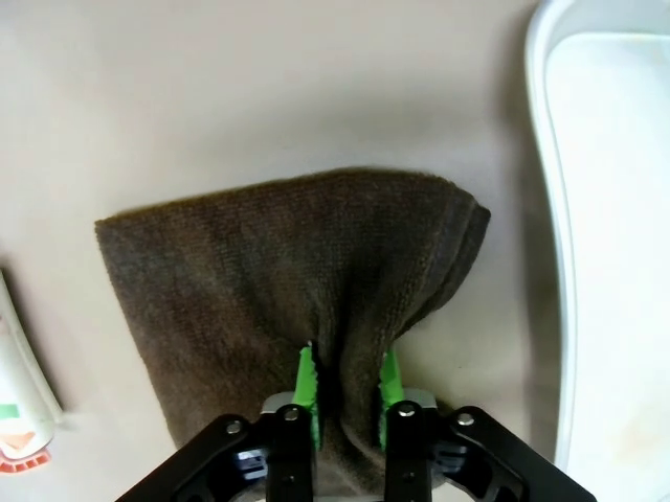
**Depth to the brown cloth near [284, 263], please. Report lengths in mm. Reply in plain English.**
145 mm from the camera.

**Tell me how far into the scene the point at [198, 133] sits, measured from the camera. Report lengths in mm. Reply in plain English.**
144 mm or so.

**distance from camera to the point at [607, 455]? Report lengths in mm. Reply in plain English.**
The depth is 159 mm.

**Work out how far the point at [214, 395] is from the camera's viewpoint. Report lengths in mm. Reply in plain English.**
The camera is 163 mm from the point at [214, 395].

**How far apart are the brown cloth near [284, 263] and the point at [214, 395] in real space, point to point? Report lengths in mm. Reply in plain English.**
74 mm or so.

**Find the depth of the point at [539, 243]. Report lengths in mm. Reply in plain English.**
141 mm from the camera.

**For this image, determine the depth of the point at [485, 132]. Report lengths in mm. Reply in plain English.**
Approximately 133 mm.

